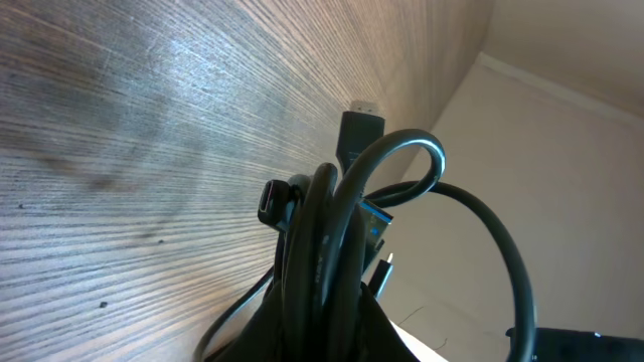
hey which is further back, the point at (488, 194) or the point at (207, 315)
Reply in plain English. The point at (488, 194) is further.
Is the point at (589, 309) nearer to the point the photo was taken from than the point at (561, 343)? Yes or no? No
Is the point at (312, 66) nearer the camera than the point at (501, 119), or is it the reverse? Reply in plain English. The point at (312, 66), it seems.
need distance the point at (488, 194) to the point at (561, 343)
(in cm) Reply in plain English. Best guess: 76.3 cm.
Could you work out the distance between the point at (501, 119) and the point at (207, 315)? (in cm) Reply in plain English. 87.7 cm
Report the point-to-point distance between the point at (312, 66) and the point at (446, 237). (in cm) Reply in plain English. Estimated: 76.7 cm.
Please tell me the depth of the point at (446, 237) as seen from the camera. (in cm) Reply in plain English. About 88.9 cm from the camera.
